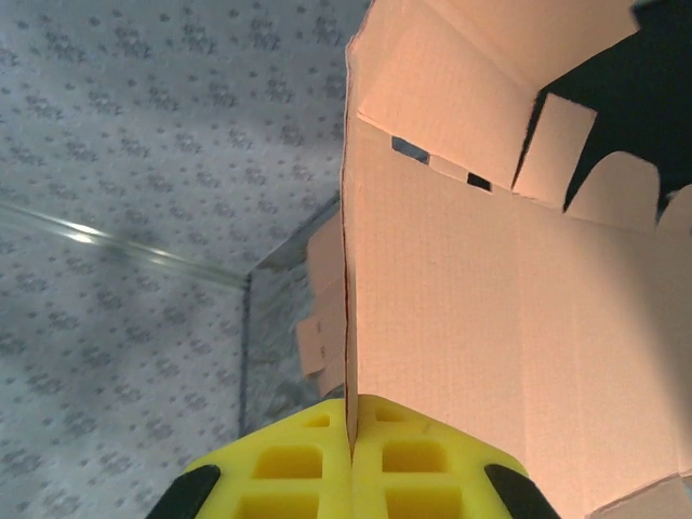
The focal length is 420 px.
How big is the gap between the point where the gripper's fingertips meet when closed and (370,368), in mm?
43

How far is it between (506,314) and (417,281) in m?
0.048

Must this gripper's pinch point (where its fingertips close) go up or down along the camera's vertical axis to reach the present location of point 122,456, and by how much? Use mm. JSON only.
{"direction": "down", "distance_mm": 298}

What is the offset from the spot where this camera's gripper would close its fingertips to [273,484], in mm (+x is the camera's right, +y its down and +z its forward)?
(-12, -3, -34)

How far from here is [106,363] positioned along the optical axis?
0.761 m

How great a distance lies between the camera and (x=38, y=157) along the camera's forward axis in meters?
0.689

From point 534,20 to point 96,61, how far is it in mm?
606

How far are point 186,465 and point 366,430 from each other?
0.832 meters

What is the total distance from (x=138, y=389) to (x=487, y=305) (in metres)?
0.786

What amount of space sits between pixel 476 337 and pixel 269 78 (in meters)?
0.566

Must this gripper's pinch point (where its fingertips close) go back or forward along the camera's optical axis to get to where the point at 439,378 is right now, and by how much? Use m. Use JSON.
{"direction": "forward", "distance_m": 0.058}

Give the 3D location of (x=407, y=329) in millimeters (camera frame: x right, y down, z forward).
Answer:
(21, 24, 146)

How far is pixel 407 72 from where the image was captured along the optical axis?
14.9 centimetres

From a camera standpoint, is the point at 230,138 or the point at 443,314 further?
the point at 230,138

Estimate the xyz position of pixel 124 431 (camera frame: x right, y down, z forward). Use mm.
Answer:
(-388, 300, 729)

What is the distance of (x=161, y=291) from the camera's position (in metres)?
0.903

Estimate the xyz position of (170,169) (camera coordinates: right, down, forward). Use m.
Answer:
(-0.312, -0.160, 0.741)

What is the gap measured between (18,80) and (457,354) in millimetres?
711

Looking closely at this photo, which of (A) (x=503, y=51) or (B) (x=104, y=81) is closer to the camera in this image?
(A) (x=503, y=51)

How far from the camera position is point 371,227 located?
143 millimetres

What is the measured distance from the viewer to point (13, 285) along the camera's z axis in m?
0.723

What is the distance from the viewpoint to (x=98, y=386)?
28.95 inches

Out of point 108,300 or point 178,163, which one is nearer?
point 178,163

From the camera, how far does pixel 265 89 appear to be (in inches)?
24.82

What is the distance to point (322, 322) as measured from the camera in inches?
28.55

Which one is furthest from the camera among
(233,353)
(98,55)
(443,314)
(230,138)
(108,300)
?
(233,353)

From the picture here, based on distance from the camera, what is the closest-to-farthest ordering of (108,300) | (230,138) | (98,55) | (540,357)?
(540,357) < (98,55) < (230,138) < (108,300)
